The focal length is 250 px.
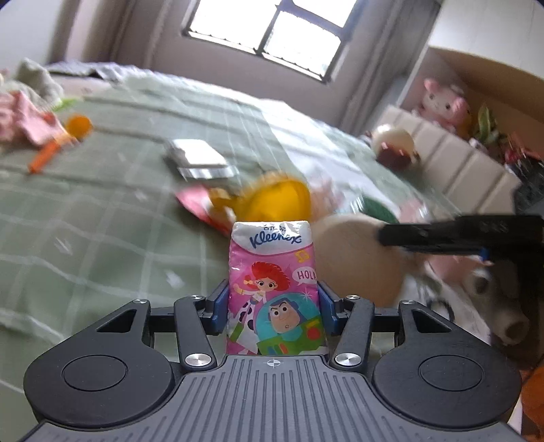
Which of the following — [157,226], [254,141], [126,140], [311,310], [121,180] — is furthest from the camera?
[254,141]

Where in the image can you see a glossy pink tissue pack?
(274,286)

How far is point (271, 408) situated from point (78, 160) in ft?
1.127

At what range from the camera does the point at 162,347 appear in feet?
0.451

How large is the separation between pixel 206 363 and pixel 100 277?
145 mm

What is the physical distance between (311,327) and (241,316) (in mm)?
33

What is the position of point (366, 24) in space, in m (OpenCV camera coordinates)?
(0.854, -1.837, 1.673)

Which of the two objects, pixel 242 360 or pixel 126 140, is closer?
pixel 242 360

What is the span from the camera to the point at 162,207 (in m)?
0.243

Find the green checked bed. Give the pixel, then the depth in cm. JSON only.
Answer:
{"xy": [102, 211], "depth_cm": 20.4}

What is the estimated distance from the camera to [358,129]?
214.1cm

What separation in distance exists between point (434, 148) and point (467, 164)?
226 millimetres

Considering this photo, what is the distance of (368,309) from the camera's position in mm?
88

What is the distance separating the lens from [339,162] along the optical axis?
0.718 m

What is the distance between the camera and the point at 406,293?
310 mm

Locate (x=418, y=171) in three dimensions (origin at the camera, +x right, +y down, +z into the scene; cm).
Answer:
(73.1, -26.9, 111.5)

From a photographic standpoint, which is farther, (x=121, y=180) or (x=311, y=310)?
(x=121, y=180)

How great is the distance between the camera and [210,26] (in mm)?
1580

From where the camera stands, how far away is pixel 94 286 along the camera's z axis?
0.145 m
